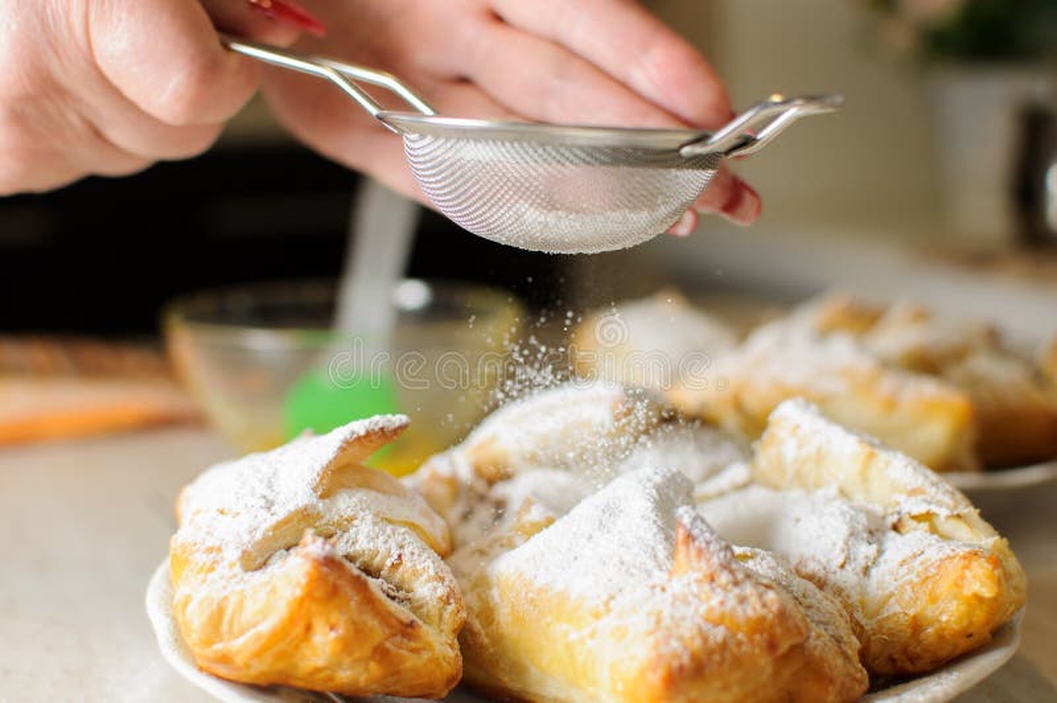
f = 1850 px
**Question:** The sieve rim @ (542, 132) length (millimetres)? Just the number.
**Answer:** 85

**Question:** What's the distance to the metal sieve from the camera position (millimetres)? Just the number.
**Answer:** 430

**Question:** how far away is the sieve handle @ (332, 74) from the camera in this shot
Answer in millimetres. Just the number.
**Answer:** 455

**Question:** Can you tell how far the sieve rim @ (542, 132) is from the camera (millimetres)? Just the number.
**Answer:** 416

